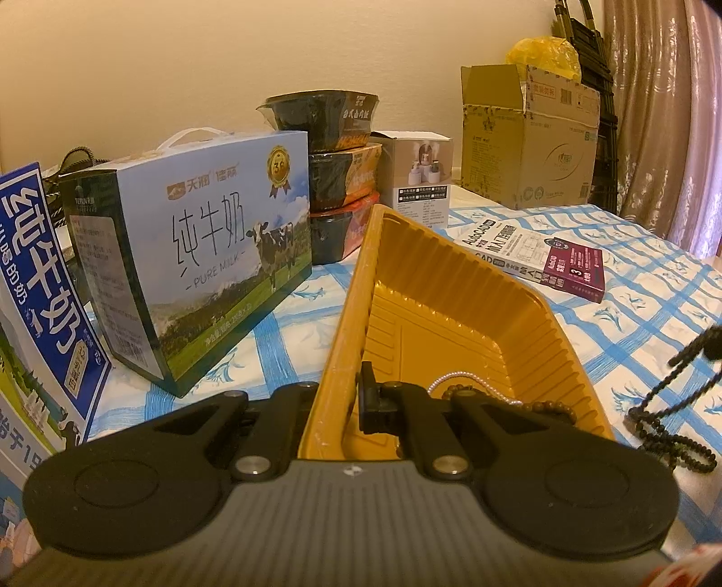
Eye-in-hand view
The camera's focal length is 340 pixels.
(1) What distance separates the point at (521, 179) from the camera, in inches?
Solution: about 31.4 in
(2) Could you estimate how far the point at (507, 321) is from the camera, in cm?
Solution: about 33.6 cm
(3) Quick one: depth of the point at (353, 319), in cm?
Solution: about 15.3 cm
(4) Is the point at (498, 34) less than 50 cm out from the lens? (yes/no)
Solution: no
